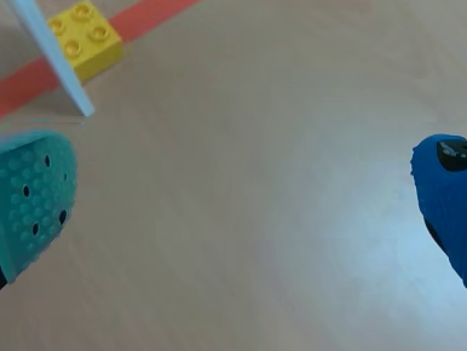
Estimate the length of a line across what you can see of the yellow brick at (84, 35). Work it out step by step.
True size: about 3.6 cm
Endpoints: (68, 8), (105, 68)
Size in pixels = sqrt((105 - 68)^2 + (68 - 8)^2) = 70 px
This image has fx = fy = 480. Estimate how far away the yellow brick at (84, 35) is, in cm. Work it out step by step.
Distance from the camera = focal length * true size / size in pixels = 480 * 3.6 / 70 = 24.7 cm
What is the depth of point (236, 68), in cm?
27.8
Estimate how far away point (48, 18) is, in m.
0.28
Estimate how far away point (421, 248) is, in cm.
25.5
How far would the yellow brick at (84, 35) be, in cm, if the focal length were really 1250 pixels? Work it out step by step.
Distance from the camera = focal length * true size / size in pixels = 1250 * 3.6 / 70 = 64.3 cm
